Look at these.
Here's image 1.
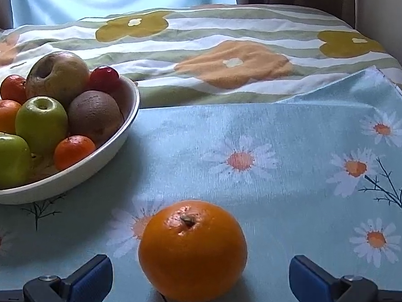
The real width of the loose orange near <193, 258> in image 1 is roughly 2.3 inches.
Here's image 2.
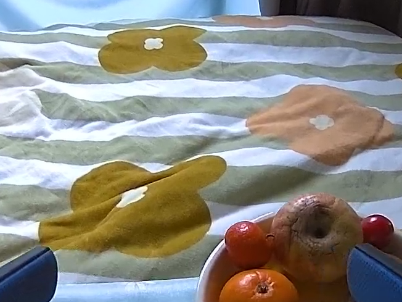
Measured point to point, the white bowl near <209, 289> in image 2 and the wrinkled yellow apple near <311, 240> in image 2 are 3.2 inches apart.
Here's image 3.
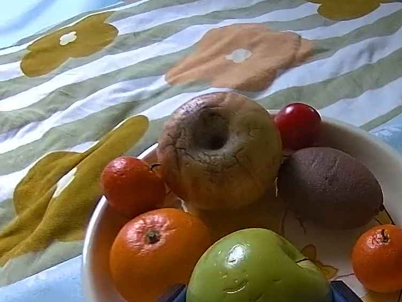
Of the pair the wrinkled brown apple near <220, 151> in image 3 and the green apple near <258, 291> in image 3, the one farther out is the wrinkled brown apple.
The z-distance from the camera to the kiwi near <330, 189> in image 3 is 8.5 inches.
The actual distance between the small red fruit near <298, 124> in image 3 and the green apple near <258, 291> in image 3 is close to 5.7 inches.
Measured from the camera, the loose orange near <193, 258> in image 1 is 6.4 inches away.
